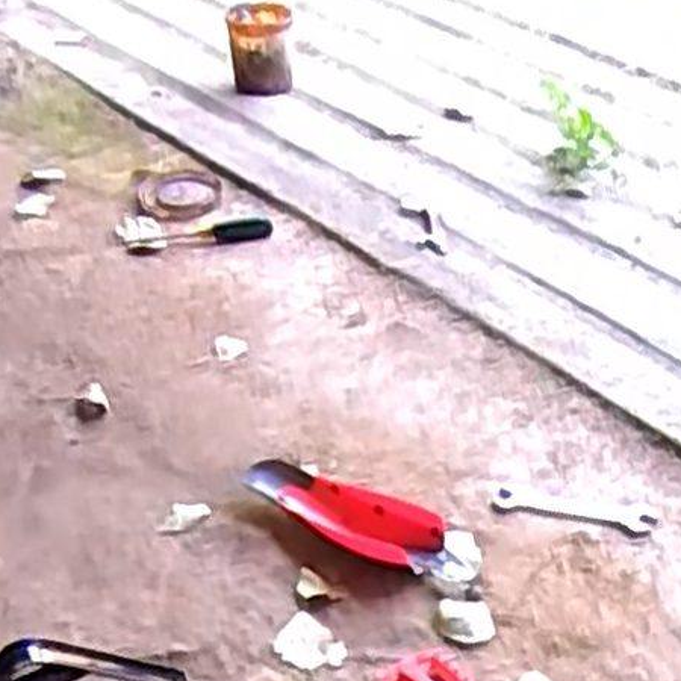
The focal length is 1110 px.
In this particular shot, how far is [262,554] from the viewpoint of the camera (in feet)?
3.79

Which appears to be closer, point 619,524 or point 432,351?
point 619,524

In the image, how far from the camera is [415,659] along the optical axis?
1015 millimetres

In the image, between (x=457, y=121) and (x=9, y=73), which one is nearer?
(x=457, y=121)

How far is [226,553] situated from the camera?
3.820ft

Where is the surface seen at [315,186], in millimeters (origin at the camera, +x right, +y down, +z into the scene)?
(-35, -231, 1759)

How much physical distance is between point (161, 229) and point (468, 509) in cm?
73.4

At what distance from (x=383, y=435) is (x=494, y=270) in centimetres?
38.4

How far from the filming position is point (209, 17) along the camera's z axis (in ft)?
7.84

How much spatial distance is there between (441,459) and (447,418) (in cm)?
6.5

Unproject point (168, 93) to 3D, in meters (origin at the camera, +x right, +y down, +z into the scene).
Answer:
(-0.287, -0.416, 2.021)

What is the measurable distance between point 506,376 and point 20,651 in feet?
2.24

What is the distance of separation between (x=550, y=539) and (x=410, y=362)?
336 mm

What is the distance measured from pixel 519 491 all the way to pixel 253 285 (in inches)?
21.20

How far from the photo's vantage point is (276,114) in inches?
78.10

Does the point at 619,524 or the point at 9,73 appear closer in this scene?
the point at 619,524

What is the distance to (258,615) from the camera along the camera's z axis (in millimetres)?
1087

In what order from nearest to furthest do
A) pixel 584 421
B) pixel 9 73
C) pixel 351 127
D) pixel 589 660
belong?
pixel 589 660
pixel 584 421
pixel 351 127
pixel 9 73

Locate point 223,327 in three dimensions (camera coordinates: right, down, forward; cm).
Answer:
(-15.4, -1.4, 153.0)

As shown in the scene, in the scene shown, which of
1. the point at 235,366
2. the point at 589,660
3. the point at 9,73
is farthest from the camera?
the point at 9,73

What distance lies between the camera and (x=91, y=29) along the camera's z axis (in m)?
2.44

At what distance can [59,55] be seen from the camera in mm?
2229

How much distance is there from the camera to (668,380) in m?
1.33
